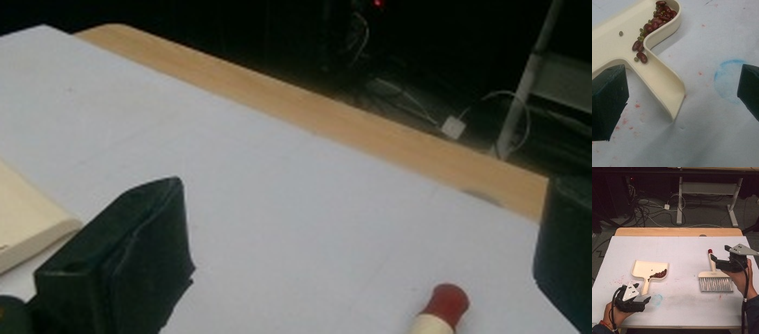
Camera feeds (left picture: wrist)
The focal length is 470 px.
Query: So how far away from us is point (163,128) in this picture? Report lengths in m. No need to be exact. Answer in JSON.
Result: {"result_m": 0.42}
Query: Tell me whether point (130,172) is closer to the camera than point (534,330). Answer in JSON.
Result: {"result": false}
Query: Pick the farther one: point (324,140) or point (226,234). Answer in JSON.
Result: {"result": "point (324,140)"}
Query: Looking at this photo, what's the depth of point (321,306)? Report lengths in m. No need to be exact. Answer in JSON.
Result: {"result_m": 0.27}
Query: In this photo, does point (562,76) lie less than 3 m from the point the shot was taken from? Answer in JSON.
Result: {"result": true}
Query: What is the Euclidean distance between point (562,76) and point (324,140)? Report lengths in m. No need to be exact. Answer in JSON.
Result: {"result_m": 1.32}
